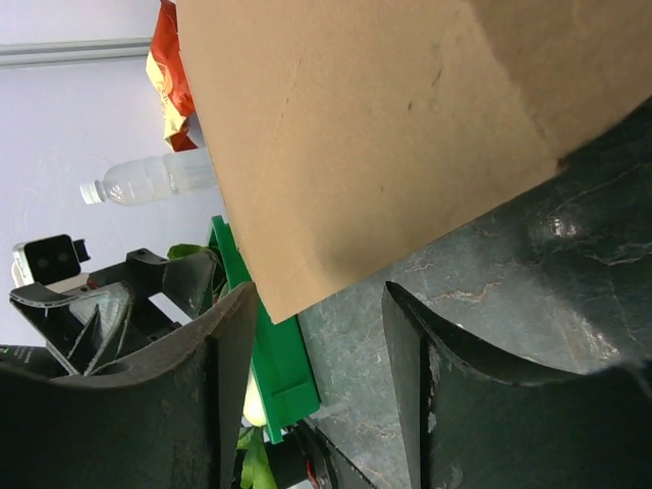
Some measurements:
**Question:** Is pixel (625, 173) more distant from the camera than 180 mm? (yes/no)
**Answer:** no

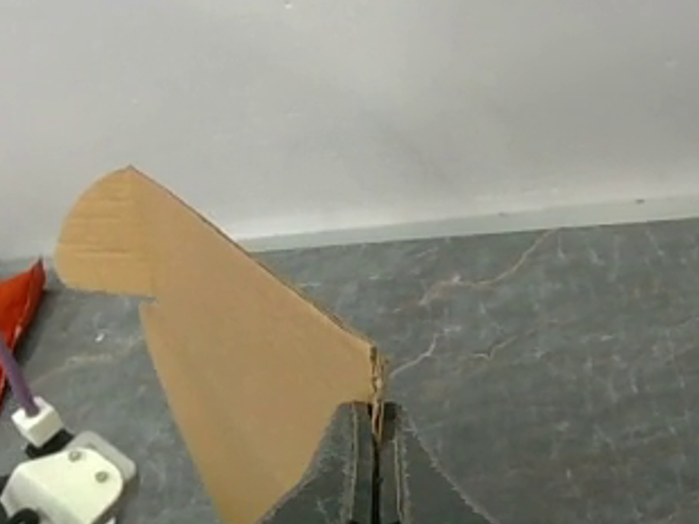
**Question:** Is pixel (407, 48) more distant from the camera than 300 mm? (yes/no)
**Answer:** yes

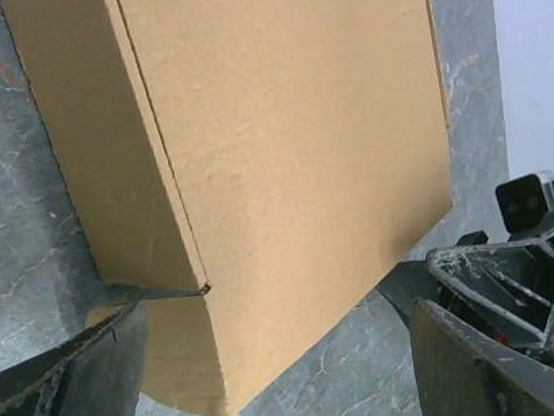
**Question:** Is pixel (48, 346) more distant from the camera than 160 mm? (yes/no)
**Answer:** yes

